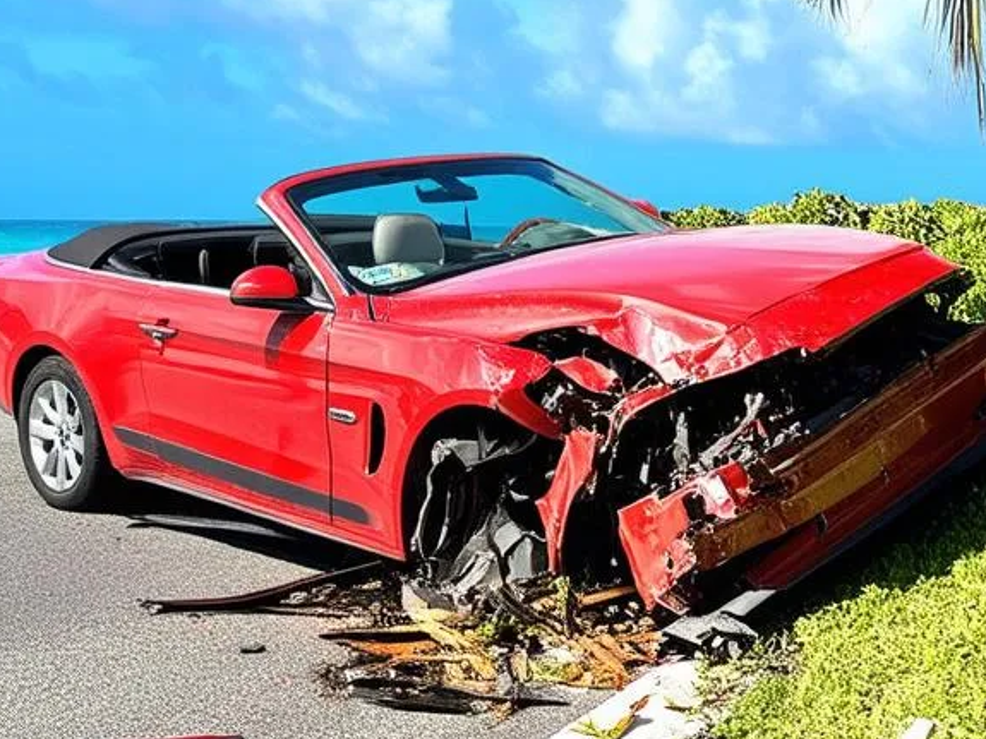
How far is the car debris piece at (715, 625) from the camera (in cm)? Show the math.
Endpoints: (662, 639), (777, 594)
Actual size ≈ 40.3 cm
Size in pixels = sqrt((777 - 662)^2 + (639 - 594)^2) = 123 px
Focal length ≈ 1510 px
Distance = focal length * actual size / size in pixels = 1510 * 40.3 / 123 = 494.7 cm
